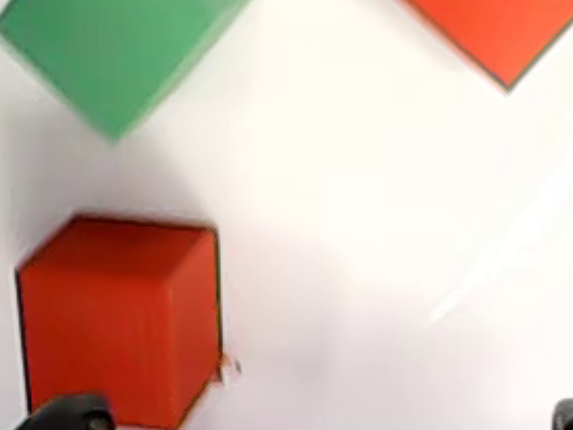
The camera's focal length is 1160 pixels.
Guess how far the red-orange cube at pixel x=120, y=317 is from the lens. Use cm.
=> 14.0 cm
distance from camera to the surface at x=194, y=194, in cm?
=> 15.5 cm
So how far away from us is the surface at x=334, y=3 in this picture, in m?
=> 0.143 m
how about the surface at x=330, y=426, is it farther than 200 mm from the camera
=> Nope
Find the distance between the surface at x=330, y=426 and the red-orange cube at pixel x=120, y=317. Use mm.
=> 36 mm
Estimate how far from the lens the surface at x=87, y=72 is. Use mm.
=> 135 mm
